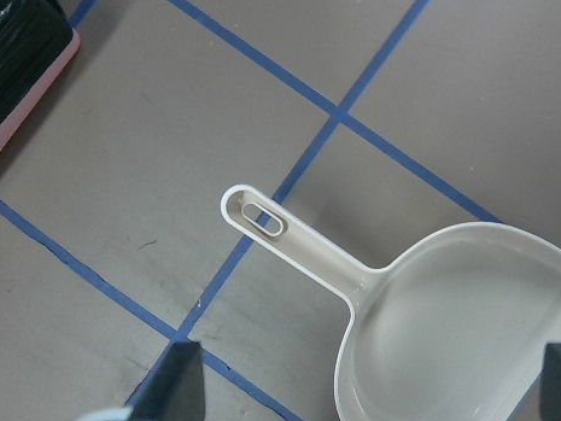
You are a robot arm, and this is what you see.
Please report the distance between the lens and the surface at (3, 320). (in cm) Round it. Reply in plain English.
Looking through the camera, the surface at (3, 320) is about 51 centimetres away.
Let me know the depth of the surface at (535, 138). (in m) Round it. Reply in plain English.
The surface at (535, 138) is at a depth of 0.48 metres.
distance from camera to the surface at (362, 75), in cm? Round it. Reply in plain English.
The surface at (362, 75) sits 50 centimetres from the camera.
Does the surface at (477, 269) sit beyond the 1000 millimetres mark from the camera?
no
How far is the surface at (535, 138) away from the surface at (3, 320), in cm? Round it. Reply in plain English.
The surface at (535, 138) and the surface at (3, 320) are 50 centimetres apart.
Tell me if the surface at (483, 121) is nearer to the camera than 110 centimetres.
yes
